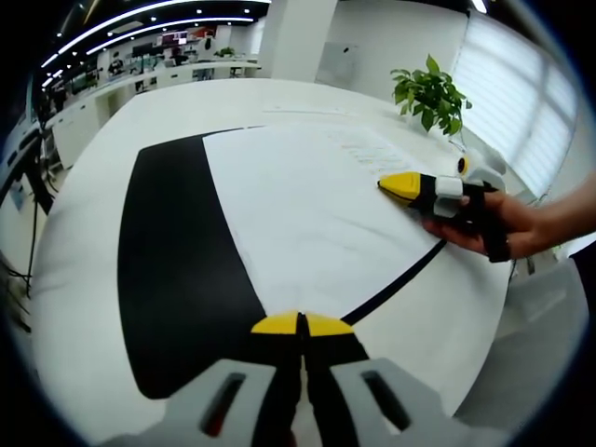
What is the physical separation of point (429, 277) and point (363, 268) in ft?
0.283

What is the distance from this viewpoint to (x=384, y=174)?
0.875 feet

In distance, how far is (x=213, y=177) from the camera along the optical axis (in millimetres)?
198

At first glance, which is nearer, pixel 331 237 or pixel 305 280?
pixel 305 280

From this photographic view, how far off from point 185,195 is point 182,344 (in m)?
0.142

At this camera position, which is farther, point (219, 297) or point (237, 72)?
point (237, 72)

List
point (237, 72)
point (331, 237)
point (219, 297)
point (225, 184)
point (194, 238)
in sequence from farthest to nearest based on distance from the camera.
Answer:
point (237, 72) > point (225, 184) > point (331, 237) > point (194, 238) > point (219, 297)

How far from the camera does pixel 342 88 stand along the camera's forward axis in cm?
268.8

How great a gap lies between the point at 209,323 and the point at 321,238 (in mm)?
112

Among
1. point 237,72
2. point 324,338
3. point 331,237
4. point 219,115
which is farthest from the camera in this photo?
point 237,72

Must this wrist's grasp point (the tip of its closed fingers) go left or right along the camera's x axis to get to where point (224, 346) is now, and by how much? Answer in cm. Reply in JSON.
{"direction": "left", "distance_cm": 5.1}

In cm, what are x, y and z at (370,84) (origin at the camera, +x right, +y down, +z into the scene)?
(104.5, -209.6, 226.8)

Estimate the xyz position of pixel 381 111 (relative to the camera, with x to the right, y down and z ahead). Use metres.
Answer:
(0.377, -0.525, 0.752)

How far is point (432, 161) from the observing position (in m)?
0.430

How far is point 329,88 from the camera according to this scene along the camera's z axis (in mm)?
908

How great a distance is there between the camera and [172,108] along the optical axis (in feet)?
1.158

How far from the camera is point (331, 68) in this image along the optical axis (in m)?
2.629

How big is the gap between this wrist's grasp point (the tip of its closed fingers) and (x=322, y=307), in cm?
1.6

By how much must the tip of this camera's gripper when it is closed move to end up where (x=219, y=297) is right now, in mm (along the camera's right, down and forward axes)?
(-60, -8, 5)

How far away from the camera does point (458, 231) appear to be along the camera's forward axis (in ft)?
0.595

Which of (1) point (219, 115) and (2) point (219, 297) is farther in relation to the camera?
(1) point (219, 115)

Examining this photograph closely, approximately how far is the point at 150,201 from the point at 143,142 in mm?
178

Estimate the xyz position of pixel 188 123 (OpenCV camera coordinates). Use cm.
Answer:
(-21.2, -19.0, 29.3)

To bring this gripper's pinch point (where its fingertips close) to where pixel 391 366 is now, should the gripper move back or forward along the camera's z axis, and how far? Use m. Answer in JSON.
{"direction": "back", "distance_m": 0.063}

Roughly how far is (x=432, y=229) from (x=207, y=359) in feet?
0.827

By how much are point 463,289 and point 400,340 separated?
12.3 cm

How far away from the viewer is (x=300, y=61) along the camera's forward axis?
82.92 inches
